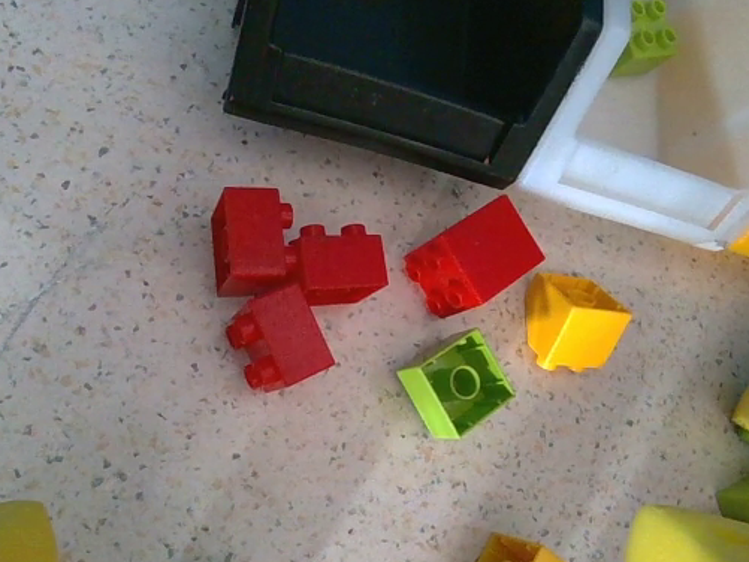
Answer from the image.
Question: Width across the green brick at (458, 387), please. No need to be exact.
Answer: about 4 cm

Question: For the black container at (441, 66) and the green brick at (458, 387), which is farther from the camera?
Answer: the black container

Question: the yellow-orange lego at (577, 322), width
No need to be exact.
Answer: about 4 cm

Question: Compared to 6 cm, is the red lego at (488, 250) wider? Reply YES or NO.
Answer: NO

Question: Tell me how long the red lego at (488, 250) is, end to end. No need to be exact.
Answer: about 5 cm

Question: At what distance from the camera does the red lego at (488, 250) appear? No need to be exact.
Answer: about 23 cm

